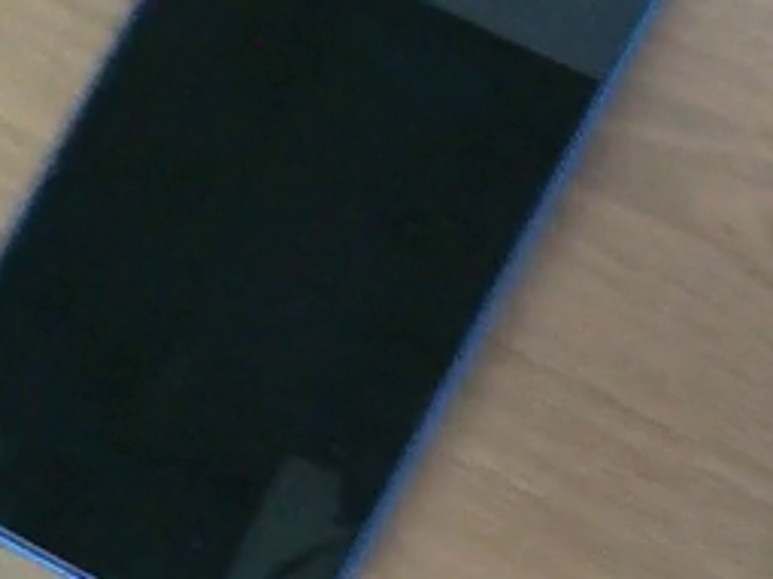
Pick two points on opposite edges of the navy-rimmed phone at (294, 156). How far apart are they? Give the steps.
Real size ≈ 6.9 cm
Edge pixels: (111, 57), (508, 272)
Size in the image = √((508 − 111)² + (272 − 57)²) = 451 px
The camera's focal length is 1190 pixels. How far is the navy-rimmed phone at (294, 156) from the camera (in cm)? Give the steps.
Depth = focal length × real size / size in the image = 1190 × 6.9 / 451 = 18.2 cm
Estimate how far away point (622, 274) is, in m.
0.19
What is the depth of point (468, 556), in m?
0.19
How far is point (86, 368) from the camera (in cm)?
18.0
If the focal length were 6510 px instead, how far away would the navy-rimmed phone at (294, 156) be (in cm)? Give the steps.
Depth = focal length × real size / size in the image = 6510 × 6.9 / 451 = 99.6 cm
